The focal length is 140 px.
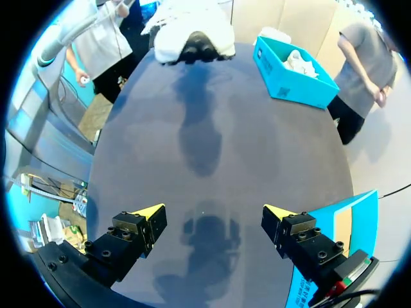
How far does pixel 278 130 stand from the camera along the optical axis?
38.6 centimetres

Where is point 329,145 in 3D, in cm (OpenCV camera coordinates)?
(43.5, -4.7, 37.8)

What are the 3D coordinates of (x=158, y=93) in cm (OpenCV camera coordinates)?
(-21.2, -23.9, 43.6)

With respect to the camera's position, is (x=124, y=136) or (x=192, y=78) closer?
(x=124, y=136)

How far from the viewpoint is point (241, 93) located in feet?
1.442

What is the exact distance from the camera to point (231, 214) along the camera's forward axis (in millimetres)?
297

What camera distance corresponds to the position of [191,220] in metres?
0.288

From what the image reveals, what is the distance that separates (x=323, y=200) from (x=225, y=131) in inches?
15.02

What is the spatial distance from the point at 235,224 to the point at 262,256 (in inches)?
4.54

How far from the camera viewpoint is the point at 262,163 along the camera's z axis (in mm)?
345

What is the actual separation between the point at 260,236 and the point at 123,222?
1.021 feet

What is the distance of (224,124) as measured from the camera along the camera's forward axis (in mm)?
387

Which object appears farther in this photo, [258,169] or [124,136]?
[124,136]

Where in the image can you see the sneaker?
[192,32]

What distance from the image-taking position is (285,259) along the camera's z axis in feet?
0.811

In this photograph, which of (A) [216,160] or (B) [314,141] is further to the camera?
(B) [314,141]

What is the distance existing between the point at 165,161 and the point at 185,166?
58mm

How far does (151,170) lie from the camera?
1.085 feet
